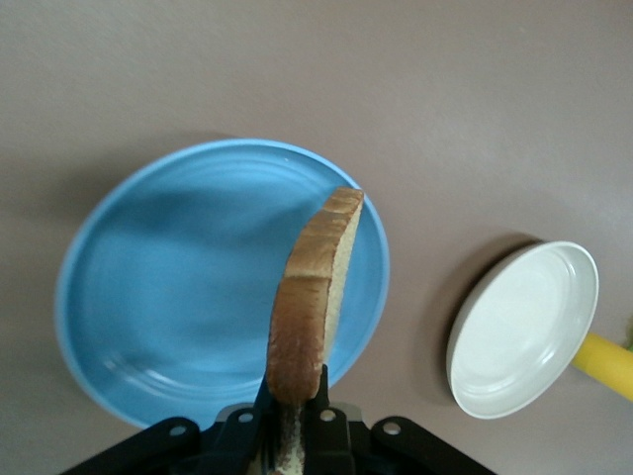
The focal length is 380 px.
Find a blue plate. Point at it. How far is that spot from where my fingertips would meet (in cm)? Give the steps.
Where the fingertips would meet: at (295, 386), depth ≈ 16.4 cm
Blue plate: at (172, 269), depth ≈ 23.0 cm
Forward = object depth - fingertip depth = 23.0 - 16.4 = 6.6 cm
Right of the fingertips ≈ -7.8 cm
Down from the fingertips ≈ -4.5 cm
Straight-line distance = √(forward² + right² + down²) = √(6.6² + (-7.8)² + (-4.5)²) = 11.2 cm
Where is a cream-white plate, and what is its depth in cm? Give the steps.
Position in the image: (521, 324)
Edges: (463, 409), (577, 245)
Size in pixels = √((577 - 463)² + (409 - 245)²) = 200 px
Actual size ≈ 19.3 cm
Depth = focal length × actual size / size in pixels = 380 × 19.3 / 200 = 36.7 cm
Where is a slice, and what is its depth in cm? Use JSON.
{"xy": [307, 309], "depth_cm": 12.0}
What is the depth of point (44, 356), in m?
0.222
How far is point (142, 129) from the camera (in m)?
0.204
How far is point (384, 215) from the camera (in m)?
0.286
